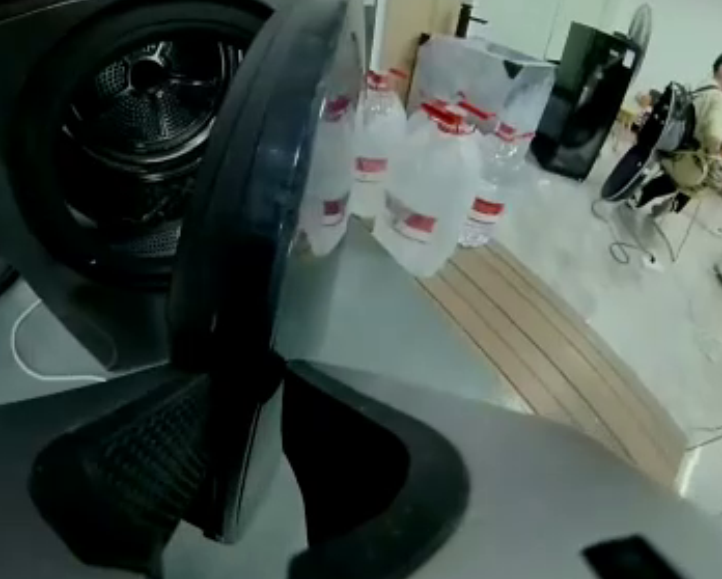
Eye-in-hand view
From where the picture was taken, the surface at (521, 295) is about 48 in away.
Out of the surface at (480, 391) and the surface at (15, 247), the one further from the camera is the surface at (480, 391).
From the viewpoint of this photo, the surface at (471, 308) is 42 in away.
